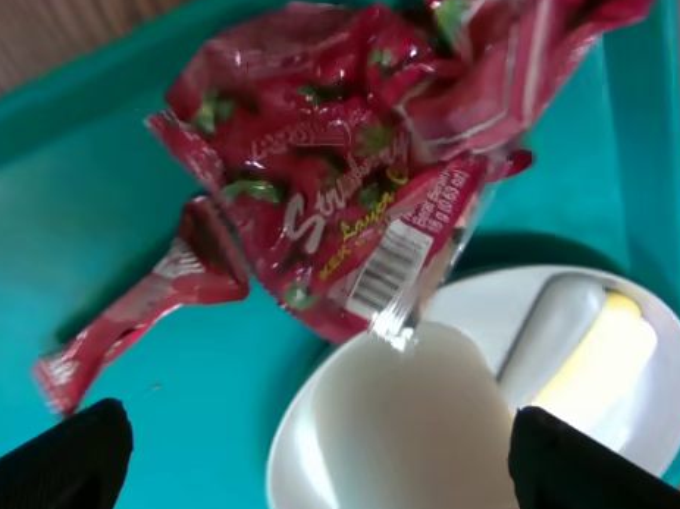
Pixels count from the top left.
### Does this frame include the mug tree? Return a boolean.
False

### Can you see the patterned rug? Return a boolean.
False

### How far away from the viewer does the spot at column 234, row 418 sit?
Approx. 19.8 cm.

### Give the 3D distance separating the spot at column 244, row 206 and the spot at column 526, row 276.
Approx. 10.9 cm.

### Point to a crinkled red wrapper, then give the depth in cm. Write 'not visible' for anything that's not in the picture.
column 348, row 153, 11.9 cm

